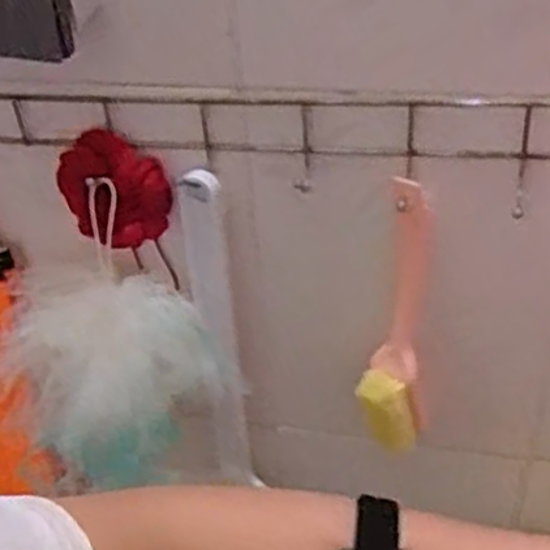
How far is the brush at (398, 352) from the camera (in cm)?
58.5
